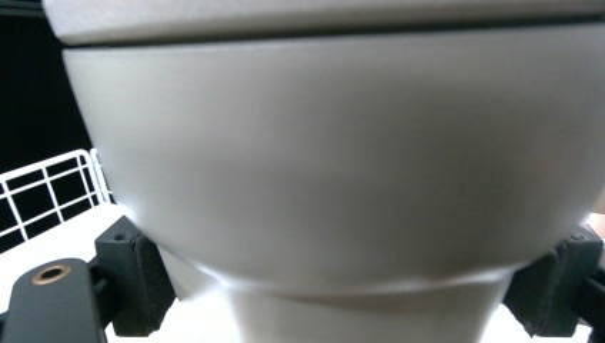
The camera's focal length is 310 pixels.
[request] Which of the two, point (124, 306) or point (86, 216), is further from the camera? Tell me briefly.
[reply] Point (86, 216) is further away.
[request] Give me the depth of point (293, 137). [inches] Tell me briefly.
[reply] Close to 1.5 inches.
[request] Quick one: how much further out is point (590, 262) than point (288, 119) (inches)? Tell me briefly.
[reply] Approximately 1.2 inches.
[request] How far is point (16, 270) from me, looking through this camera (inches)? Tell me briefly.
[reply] 8.0 inches, roughly.
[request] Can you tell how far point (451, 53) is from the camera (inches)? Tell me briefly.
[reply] I'd estimate 1.4 inches.
